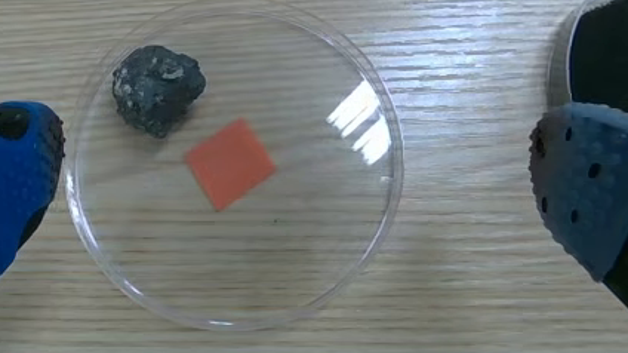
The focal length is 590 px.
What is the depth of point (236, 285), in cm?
15.9
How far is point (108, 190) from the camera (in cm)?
16.8
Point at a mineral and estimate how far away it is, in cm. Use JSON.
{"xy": [159, 89], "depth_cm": 15.4}
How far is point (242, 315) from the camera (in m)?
0.16
